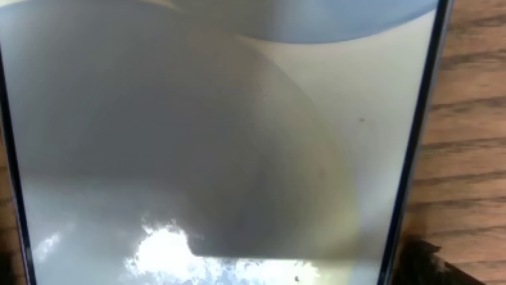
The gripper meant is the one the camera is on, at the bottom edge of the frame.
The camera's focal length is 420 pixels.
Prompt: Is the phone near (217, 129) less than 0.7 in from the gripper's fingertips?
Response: No

